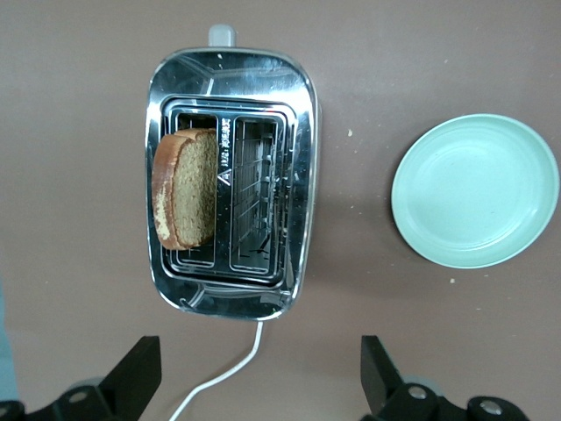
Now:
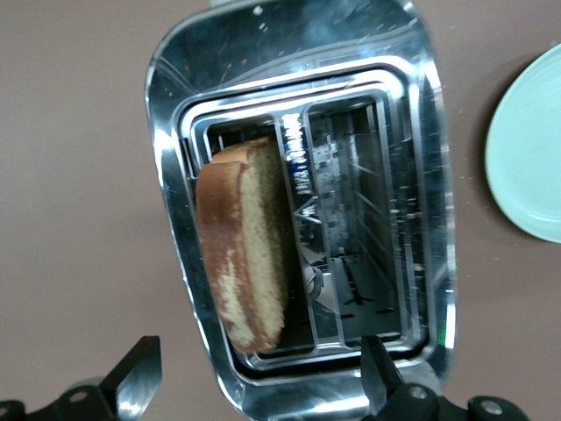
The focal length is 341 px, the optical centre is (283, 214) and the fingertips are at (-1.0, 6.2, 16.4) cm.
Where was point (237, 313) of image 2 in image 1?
[162, 217]
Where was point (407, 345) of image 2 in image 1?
[269, 277]
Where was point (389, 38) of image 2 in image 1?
[288, 89]
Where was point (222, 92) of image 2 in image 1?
[190, 95]
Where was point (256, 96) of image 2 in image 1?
[209, 103]
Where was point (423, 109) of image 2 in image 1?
[301, 134]
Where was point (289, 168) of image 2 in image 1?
[220, 149]
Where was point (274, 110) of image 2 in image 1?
[218, 113]
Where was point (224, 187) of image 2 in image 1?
[172, 148]
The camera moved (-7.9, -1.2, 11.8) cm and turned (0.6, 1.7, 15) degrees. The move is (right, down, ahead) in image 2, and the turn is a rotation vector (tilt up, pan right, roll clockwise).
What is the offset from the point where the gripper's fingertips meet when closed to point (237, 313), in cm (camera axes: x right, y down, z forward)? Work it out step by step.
In image 1: (162, 217)
Lens distortion: small
Without the rotation = (162, 217) rotated by (-0.6, -1.7, -15) degrees = (156, 253)
Shift in x = 156 - 237 = -81 px
Pixels from centre = 156 - 283 = -127 px
Depth = (focal length * move right - pixels from centre * move ahead) / shift = (341 * (-7.9) - (-127) * 11.8) / (-81) = (-2693.9 - (-1498.6)) / (-81) = -1195.3 / (-81) = 14.8 cm
Right of the camera = (x - centre x) * depth / focal length = (237 - 283) * 14.8 / 341 = -2.0 cm
Down from the camera = (y - centre y) * depth / focal length = (313 - 214) * 14.8 / 341 = 4.3 cm
From the fingertips = (right, down, depth) - fingertips = (-2.0, 4.3, 14.8) - (-1.0, 6.2, 16.4) = (-1.0, -1.9, -1.6) cm
Between the fingers? no
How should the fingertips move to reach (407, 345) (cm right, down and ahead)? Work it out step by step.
In image 1: (269, 277)
Lens distortion: small
Without the rotation = (269, 277) rotated by (-0.6, -1.7, -15) degrees = (276, 284)
Shift in x = 276 - 407 = -131 px
Pixels from centre = 276 - 283 = -7 px
Depth = (focal length * move right - pixels from centre * move ahead) / shift = (341 * (-7.9) - (-7) * 11.8) / (-131) = (-2693.9 - (-82.6)) / (-131) = -2611.3 / (-131) = 19.9 cm
Right of the camera = (x - centre x) * depth / focal length = (407 - 283) * 19.9 / 341 = 7.2 cm
Down from the camera = (y - centre y) * depth / focal length = (345 - 214) * 19.9 / 341 = 7.6 cm
From the fingertips = (right, down, depth) - fingertips = (7.2, 7.6, 19.9) - (-1.0, 6.2, 16.4) = (8.2, 1.4, 3.5) cm
Between the fingers? no
